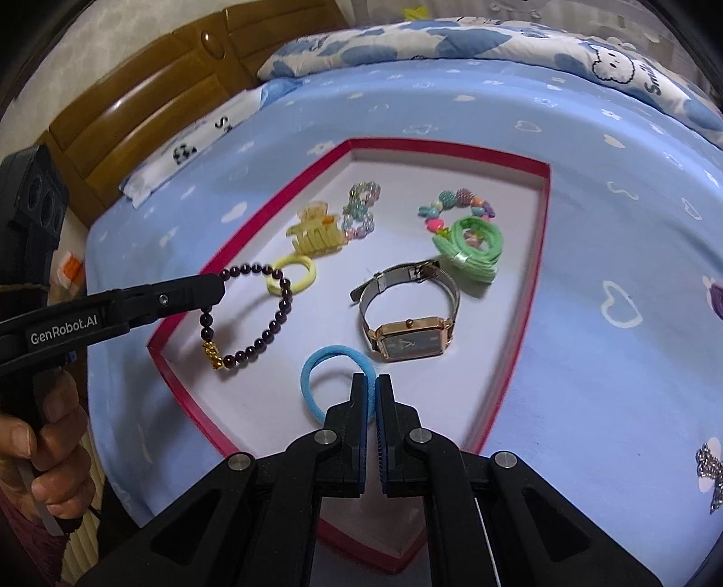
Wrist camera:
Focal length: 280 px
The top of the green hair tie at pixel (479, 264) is 2.1 cm above the bed.
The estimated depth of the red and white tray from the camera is 14.4 cm.
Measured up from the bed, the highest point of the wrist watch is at 2.3 cm.
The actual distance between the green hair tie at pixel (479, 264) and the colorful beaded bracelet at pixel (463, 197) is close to 8.2 cm.
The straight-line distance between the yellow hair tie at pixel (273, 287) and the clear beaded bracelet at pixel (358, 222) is 8.4 cm.
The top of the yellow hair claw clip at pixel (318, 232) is 2.5 cm above the bed.
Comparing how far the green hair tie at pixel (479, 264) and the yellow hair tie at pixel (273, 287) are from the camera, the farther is the yellow hair tie.
